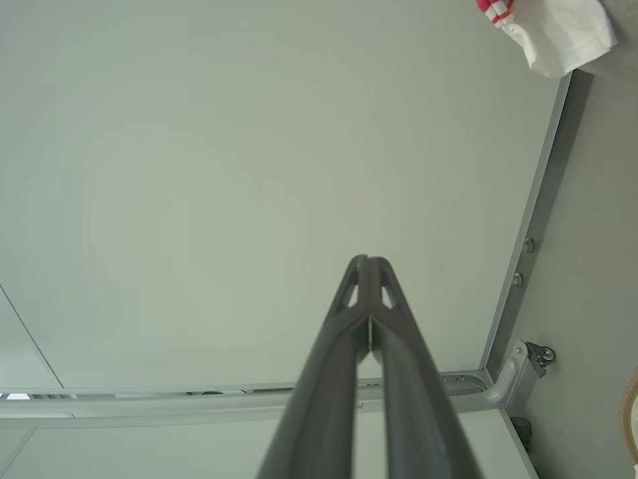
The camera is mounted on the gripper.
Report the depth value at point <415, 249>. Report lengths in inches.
27.9
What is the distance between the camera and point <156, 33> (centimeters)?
54.3
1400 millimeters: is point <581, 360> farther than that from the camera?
no
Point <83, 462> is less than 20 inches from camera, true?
no
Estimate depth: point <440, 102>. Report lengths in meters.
0.562
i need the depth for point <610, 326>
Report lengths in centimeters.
51.0
